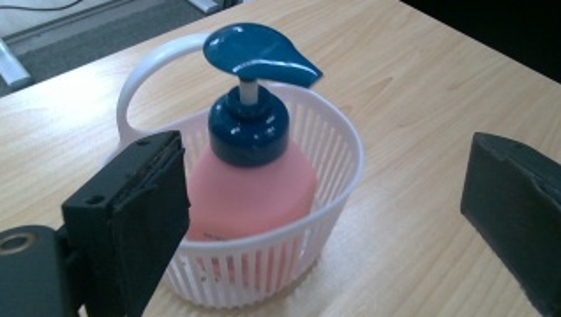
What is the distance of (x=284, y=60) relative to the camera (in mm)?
138

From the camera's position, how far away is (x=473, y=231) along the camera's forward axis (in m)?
0.293

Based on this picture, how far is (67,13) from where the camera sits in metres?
1.585

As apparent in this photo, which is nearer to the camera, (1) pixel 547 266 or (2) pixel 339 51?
(1) pixel 547 266

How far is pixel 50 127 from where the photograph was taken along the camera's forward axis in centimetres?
34.3

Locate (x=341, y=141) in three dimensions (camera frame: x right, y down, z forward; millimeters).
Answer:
(38, -10, 237)

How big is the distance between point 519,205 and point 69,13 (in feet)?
6.091

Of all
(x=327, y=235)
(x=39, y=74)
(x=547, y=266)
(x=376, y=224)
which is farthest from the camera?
(x=39, y=74)

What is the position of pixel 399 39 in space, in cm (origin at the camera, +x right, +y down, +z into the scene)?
(14.6, -14.6, 46.1)

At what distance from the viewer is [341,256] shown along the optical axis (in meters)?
0.276

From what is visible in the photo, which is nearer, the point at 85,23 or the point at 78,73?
the point at 78,73

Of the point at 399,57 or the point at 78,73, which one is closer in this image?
the point at 78,73

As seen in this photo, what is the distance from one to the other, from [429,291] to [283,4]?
391mm

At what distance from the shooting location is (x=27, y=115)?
1.154 ft

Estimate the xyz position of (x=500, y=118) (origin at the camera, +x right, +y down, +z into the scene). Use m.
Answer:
(0.225, -0.041, 0.379)

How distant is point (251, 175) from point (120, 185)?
105 millimetres

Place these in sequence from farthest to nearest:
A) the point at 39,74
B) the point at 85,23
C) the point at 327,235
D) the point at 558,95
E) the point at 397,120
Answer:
the point at 85,23 → the point at 39,74 → the point at 558,95 → the point at 397,120 → the point at 327,235

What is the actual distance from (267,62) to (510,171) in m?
0.088

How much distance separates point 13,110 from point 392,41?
40.4cm

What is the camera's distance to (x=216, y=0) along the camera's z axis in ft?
5.579

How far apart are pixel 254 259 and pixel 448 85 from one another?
0.322 metres

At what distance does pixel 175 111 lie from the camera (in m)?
0.365

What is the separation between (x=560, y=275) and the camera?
0.069 meters
